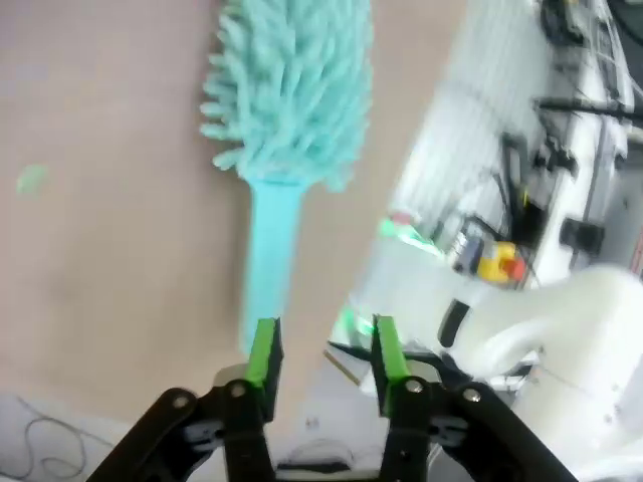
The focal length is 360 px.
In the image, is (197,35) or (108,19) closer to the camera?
(108,19)

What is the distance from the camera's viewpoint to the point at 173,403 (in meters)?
0.092

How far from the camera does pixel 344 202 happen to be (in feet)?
1.107

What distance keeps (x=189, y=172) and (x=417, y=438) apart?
231 mm

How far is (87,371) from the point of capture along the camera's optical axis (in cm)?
22.6

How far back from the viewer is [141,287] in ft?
0.803

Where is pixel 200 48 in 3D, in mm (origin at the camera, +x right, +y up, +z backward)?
(-83, 146, -231)

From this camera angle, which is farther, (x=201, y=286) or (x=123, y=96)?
(x=201, y=286)

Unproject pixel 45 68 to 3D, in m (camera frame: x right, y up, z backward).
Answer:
(-0.170, 0.114, -0.166)

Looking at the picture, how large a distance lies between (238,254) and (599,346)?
1.151ft

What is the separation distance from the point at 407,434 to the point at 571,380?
0.312m

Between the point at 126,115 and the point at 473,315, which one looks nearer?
the point at 126,115

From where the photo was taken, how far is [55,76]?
17.2 cm

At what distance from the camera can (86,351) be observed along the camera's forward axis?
0.737ft

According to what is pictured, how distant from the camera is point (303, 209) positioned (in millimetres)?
314

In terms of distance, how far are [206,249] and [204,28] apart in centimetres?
17.0

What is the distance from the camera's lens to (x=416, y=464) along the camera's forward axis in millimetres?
69

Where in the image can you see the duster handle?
(269, 252)
